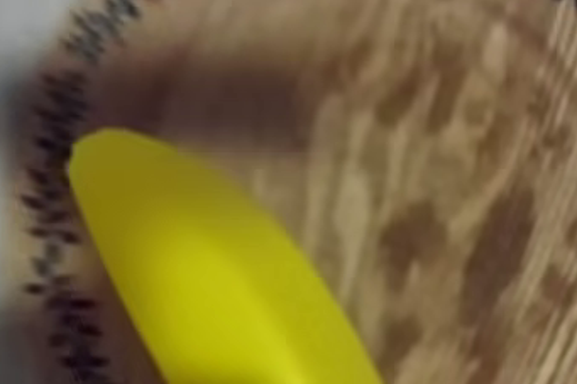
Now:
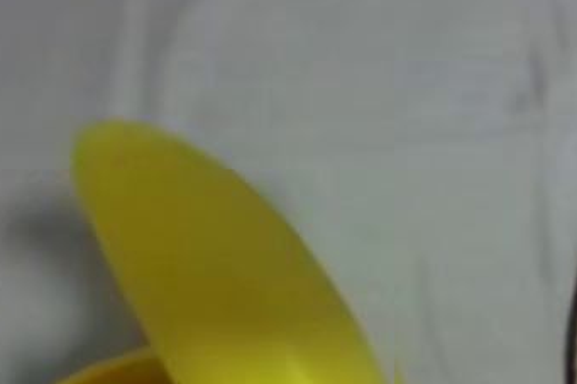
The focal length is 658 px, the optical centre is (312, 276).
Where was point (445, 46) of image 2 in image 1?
out of view
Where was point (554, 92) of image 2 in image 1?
out of view
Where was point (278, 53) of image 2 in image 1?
out of view
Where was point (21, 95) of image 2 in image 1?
out of view
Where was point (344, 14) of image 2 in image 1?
out of view
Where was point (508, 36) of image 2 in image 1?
out of view
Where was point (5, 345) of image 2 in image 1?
out of view
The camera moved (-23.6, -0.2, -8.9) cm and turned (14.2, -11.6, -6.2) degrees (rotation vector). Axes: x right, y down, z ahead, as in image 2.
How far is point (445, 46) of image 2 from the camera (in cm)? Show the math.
In image 1: out of view, so can't triangulate
Depth by eye ≈ 40.9 cm
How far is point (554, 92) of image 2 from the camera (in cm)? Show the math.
In image 1: out of view, so can't triangulate
Depth by eye ≈ 39.9 cm
